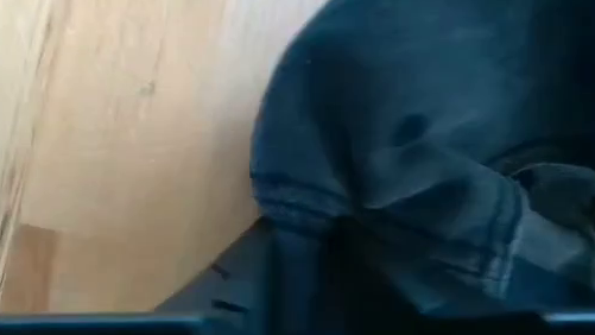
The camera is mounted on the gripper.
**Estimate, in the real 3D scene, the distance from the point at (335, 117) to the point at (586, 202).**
75 millimeters

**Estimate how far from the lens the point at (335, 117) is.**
97 millimeters

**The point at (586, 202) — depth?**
111 millimeters

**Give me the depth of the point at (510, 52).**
105 millimeters

